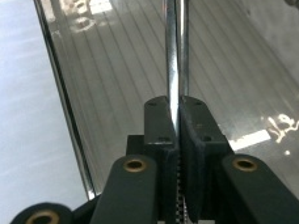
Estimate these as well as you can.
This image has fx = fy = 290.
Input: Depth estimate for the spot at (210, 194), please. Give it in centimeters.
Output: 8.0 cm
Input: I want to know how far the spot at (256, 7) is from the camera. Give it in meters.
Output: 0.215 m
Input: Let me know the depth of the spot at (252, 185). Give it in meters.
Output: 0.064 m
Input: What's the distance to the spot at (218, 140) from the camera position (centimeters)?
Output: 7.9 cm
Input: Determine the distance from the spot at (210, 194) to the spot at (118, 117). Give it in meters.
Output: 0.116 m
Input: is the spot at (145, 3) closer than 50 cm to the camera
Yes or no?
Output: yes
